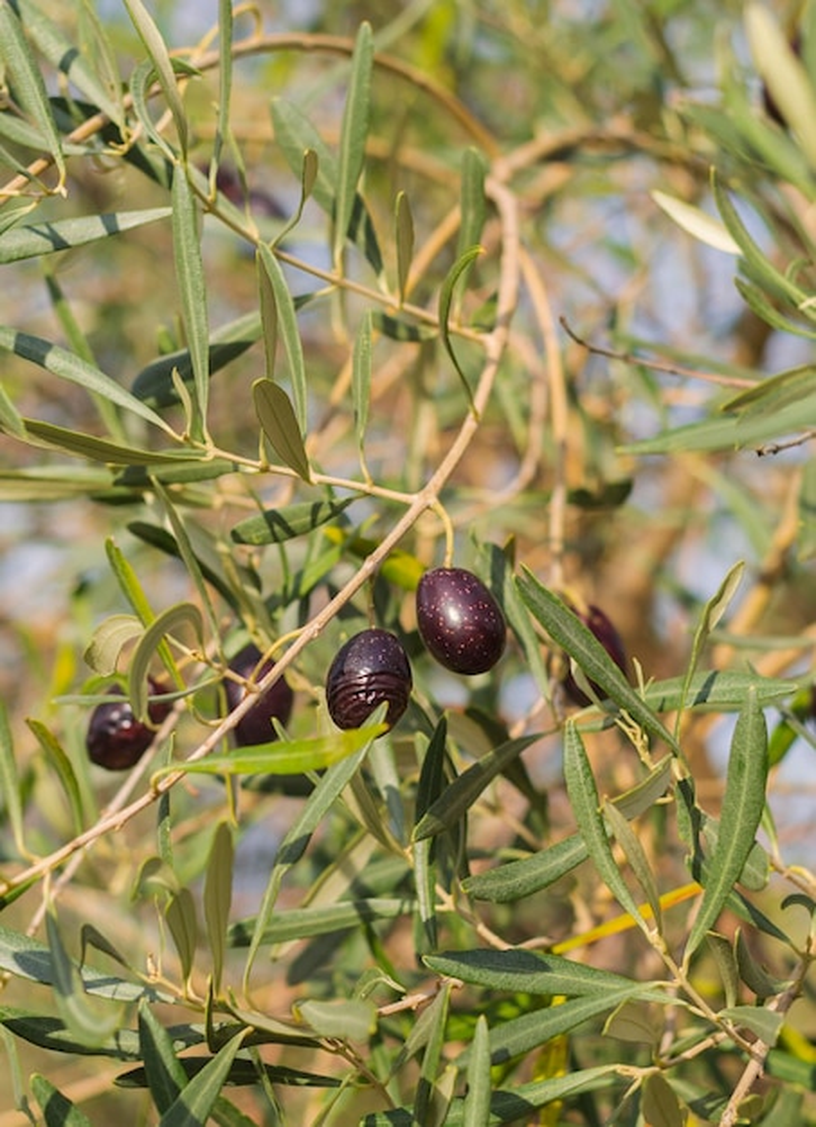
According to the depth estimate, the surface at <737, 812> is 36 centimeters from the camera.
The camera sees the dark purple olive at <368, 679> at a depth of 38 centimeters.
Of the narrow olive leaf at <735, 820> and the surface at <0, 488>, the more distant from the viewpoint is the surface at <0, 488>.
